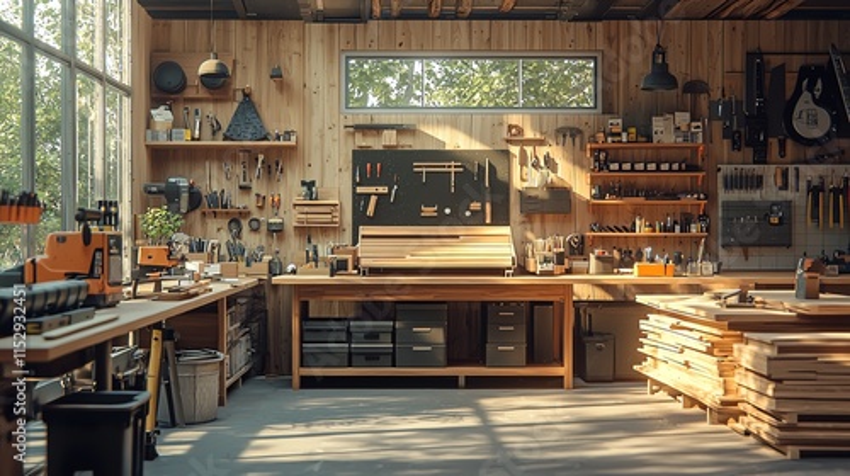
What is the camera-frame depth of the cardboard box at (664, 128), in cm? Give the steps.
Opposite edges: (665, 114), (665, 143)
True span across the view: about 28.3 cm
Apparent span = 143 - 114 = 29 px
Focal length: about 920 px
Distance from the camera = focal length * true span / apparent span = 920 * 28.3 / 29 = 897.8 cm
